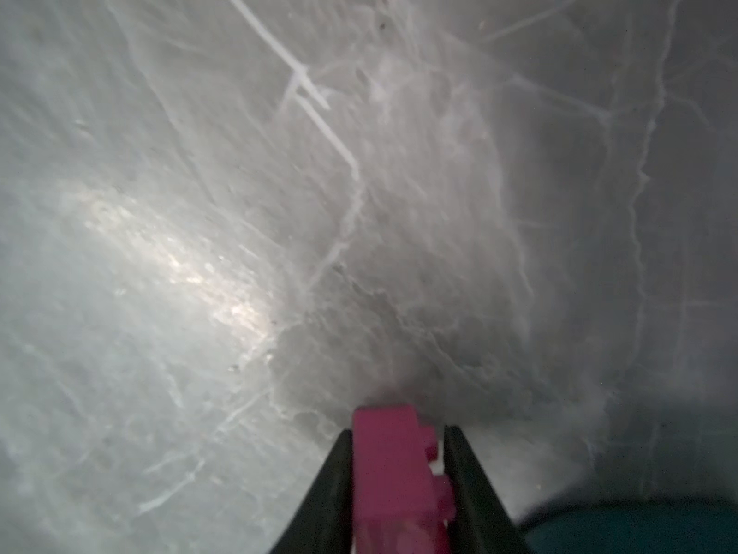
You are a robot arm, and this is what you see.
**Work out how far the magenta pink lego at pixel (389, 466) is from the camera's viewpoint.**
Roughly 7.9 centimetres

**Judging from the image, how far is the magenta pink lego at pixel (389, 466) from the point at (577, 378)?**
Roughly 6.9 centimetres

**Is the point at (378, 19) nearer to the point the photo was taken from than the point at (577, 378)? Answer yes or no.**
Yes

**The point at (582, 219) closer than 20 centimetres to the lens? Answer yes or no.**
Yes

**What's the camera's distance to the point at (458, 132)?**
Roughly 7.4 centimetres

